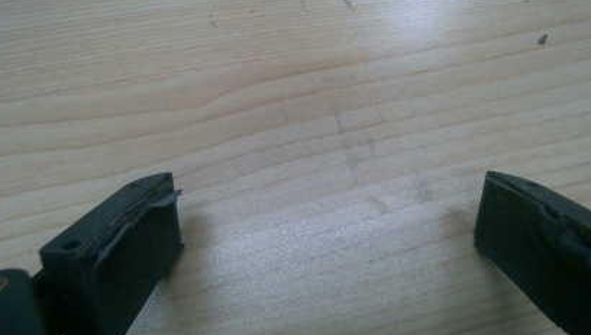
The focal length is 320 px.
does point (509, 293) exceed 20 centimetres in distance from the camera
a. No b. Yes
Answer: a. No
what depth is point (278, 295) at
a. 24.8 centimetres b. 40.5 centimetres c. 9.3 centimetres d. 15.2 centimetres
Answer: c. 9.3 centimetres
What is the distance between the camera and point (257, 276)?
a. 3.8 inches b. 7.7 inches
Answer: a. 3.8 inches
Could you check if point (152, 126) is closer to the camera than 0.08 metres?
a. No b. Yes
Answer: a. No
